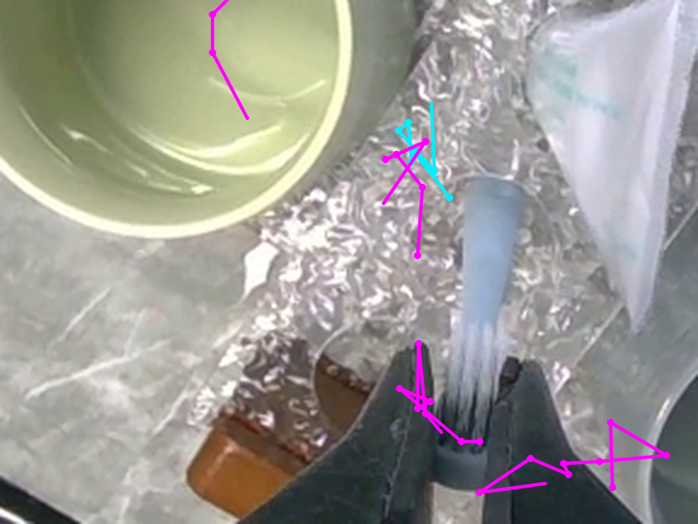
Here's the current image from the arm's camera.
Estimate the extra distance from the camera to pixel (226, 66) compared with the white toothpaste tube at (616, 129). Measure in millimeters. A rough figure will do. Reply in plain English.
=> Measured from the camera, pixel (226, 66) sits behind the white toothpaste tube at (616, 129) by 156 millimetres.
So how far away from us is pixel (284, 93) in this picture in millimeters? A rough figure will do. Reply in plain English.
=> From the lens, pixel (284, 93) is about 320 millimetres away.
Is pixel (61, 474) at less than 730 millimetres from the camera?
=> yes
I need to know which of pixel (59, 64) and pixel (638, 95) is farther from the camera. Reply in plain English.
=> Of the pair pixel (59, 64) and pixel (638, 95), the one farther out is pixel (59, 64).
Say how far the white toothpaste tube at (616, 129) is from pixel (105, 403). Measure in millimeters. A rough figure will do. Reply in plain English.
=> Taking depth into account, the white toothpaste tube at (616, 129) and pixel (105, 403) are 240 millimetres apart.
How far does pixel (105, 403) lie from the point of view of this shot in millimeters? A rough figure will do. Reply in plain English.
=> The depth of pixel (105, 403) is 361 millimetres.
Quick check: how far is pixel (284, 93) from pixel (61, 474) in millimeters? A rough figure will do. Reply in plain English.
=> Between pixel (284, 93) and pixel (61, 474), the distance is 151 millimetres.
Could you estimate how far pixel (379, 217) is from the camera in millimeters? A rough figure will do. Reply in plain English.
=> From where the picture was taken, pixel (379, 217) is about 326 millimetres away.
